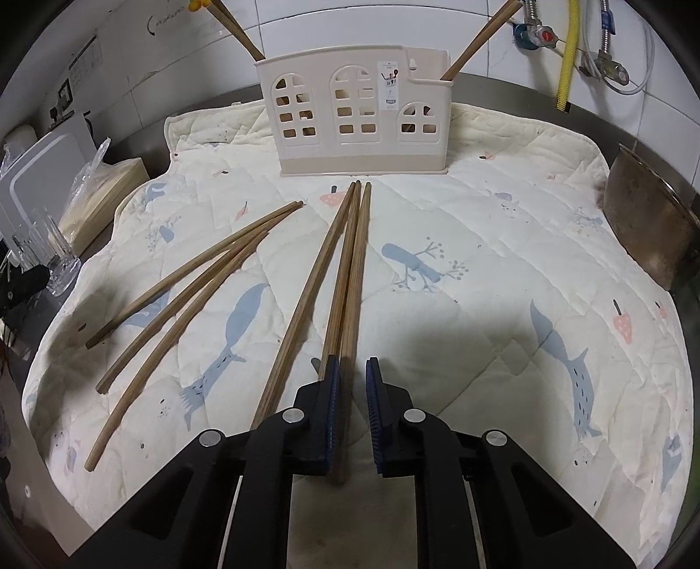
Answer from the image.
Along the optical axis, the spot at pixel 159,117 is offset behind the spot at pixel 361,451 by 24.6 centimetres.
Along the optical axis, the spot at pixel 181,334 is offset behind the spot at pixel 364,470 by 5.7 centimetres.
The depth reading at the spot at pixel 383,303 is 15.9 centimetres.
